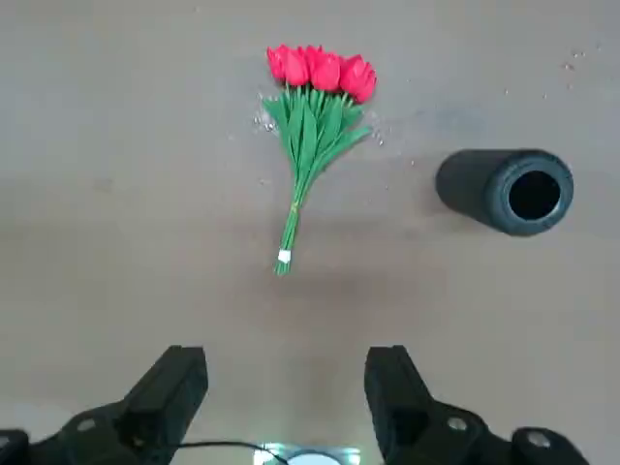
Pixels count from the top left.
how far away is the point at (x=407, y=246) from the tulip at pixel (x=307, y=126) around 246 mm
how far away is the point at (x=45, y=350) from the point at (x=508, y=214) around 767 mm
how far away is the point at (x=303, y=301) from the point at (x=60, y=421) around 520 mm
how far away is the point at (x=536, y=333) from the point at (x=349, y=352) around 323 mm
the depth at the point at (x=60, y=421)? around 696 mm
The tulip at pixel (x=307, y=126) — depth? around 543 mm
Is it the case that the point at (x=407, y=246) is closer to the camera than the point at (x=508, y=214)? no
